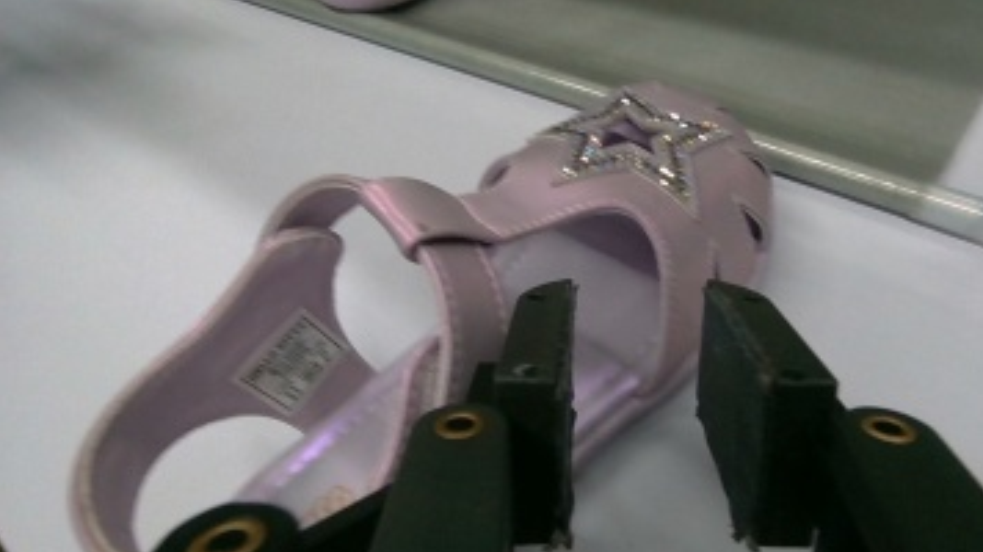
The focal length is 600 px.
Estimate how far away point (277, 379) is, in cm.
12.3
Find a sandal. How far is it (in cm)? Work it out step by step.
Location: (625, 202)
Opposite edges: (95, 426), (765, 227)
Size in pixels = √((765 − 95)² + (426 − 227)²) = 699 px
Physical size ≈ 14.3 cm
Depth = focal length × physical size / size in pixels = 600 × 14.3 / 699 = 12.3 cm
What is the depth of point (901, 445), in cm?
6.5
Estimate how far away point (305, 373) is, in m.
0.13
